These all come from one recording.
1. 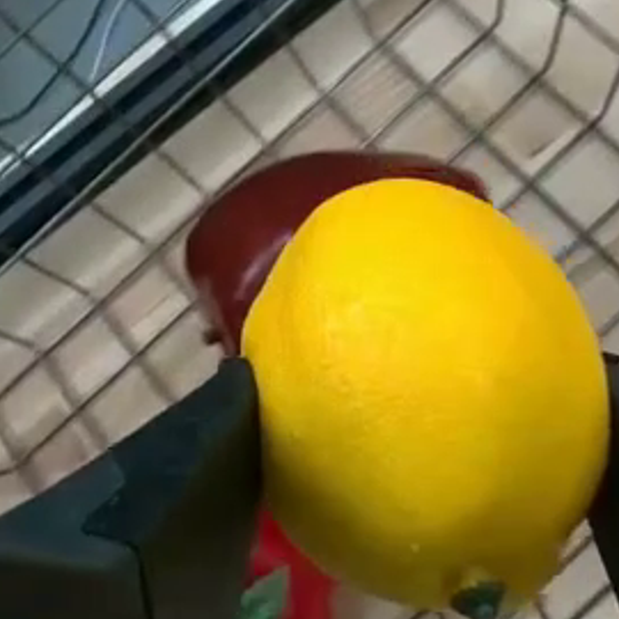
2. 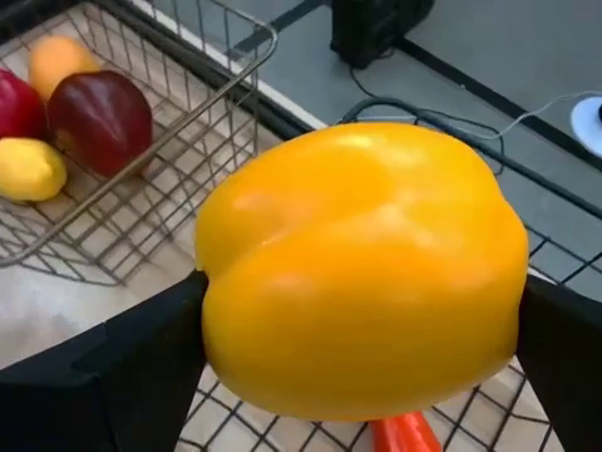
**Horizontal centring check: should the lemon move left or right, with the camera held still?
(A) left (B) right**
B

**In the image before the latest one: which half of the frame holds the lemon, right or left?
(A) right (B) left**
A

